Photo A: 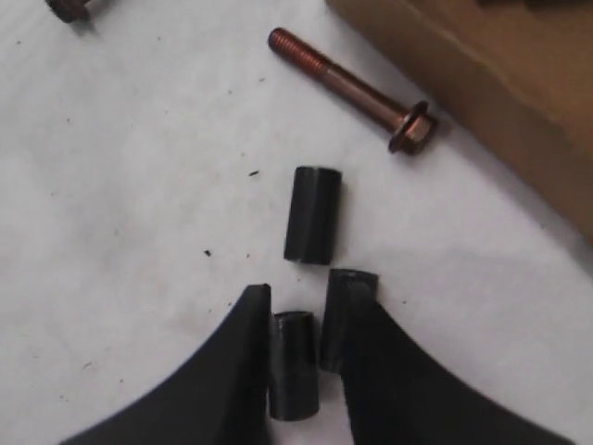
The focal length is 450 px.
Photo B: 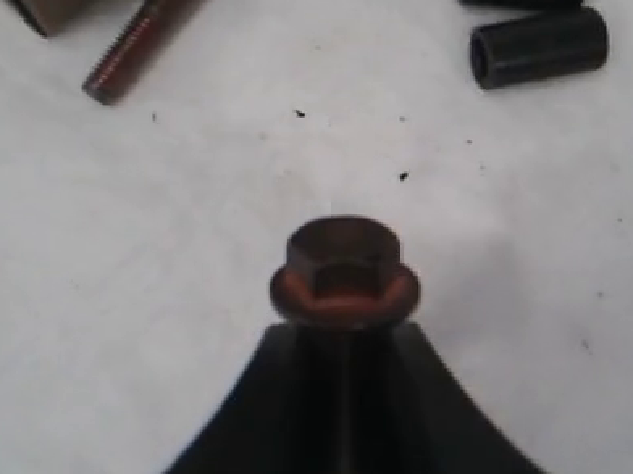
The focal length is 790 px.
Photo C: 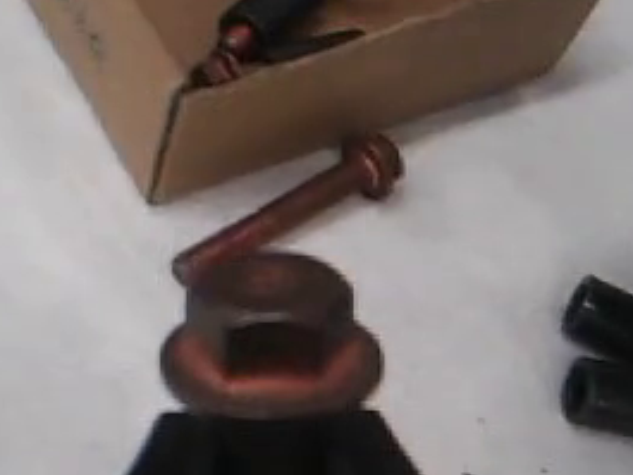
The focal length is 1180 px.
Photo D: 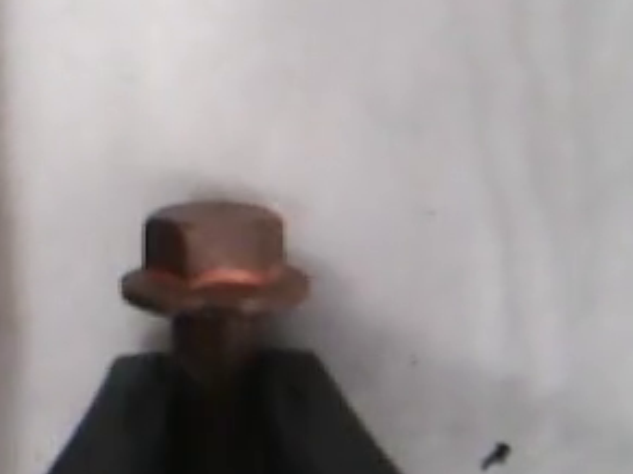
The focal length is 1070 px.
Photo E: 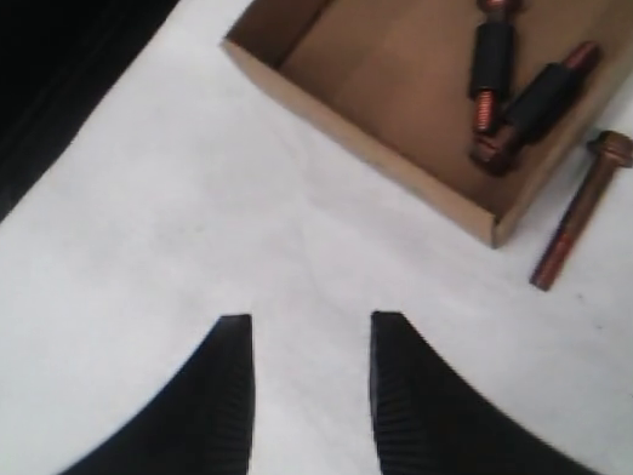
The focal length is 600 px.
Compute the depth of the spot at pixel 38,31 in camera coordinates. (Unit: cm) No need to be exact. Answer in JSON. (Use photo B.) {"value_cm": 22}
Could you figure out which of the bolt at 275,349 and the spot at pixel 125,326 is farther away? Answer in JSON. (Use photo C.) {"value": "spot at pixel 125,326"}
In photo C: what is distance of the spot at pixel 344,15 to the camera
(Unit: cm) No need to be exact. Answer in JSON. {"value_cm": 37}
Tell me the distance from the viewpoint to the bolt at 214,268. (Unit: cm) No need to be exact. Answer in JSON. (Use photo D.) {"value_cm": 11}
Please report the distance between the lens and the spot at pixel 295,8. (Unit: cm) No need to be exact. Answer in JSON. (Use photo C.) {"value_cm": 35}
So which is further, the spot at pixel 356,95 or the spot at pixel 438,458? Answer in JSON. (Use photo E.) {"value": "spot at pixel 356,95"}
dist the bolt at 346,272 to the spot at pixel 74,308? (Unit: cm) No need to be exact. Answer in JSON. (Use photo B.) {"value_cm": 13}
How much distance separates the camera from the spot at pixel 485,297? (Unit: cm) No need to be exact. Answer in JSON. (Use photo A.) {"value_cm": 16}
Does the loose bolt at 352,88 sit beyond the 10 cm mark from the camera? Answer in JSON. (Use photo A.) {"value": true}
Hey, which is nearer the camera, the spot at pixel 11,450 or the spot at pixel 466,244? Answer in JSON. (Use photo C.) {"value": "spot at pixel 11,450"}
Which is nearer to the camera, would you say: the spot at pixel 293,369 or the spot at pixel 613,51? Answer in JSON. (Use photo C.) {"value": "spot at pixel 293,369"}
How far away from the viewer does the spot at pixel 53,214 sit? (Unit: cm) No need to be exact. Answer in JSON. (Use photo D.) {"value_cm": 13}
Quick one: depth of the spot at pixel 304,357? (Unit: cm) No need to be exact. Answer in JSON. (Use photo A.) {"value_cm": 15}
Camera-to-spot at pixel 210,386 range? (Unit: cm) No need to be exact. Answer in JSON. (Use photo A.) {"value_cm": 7}
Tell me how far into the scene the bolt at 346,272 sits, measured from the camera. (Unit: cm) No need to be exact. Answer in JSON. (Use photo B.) {"value_cm": 10}
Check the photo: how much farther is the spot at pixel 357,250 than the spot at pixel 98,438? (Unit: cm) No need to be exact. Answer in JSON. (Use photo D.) {"value_cm": 3}
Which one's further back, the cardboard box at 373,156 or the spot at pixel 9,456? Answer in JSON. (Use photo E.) {"value": "spot at pixel 9,456"}
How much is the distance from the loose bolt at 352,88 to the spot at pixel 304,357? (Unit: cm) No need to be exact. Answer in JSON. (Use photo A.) {"value_cm": 10}
